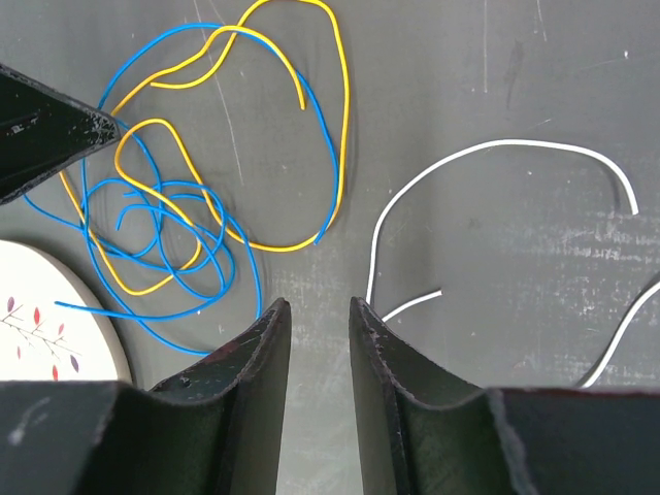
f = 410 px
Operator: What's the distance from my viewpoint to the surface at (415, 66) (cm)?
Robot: About 17.5 cm.
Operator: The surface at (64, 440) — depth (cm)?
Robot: About 3.0 cm.
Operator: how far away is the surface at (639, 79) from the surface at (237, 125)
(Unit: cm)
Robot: 17.3 cm or so.
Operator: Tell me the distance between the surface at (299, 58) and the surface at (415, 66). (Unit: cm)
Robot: About 5.6 cm apart.
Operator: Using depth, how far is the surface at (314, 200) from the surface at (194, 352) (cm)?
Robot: Roughly 11.3 cm in a straight line.
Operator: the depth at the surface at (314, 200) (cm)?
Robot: Its depth is about 19.8 cm.
